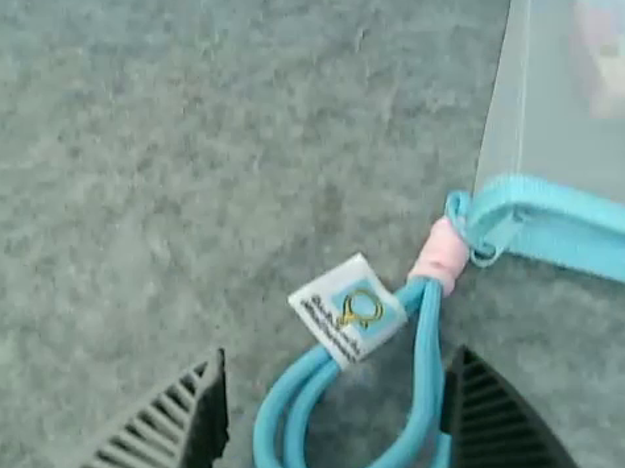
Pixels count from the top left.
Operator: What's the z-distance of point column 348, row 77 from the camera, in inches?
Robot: That's 9.3 in.
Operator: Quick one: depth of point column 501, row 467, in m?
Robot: Around 0.090 m.
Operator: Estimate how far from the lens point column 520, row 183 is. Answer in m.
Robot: Depth: 0.185 m.
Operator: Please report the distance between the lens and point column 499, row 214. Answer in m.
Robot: 0.186 m or so.
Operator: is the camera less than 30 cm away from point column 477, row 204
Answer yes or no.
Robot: Yes
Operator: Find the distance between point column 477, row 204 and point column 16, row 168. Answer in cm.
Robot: 15.7 cm
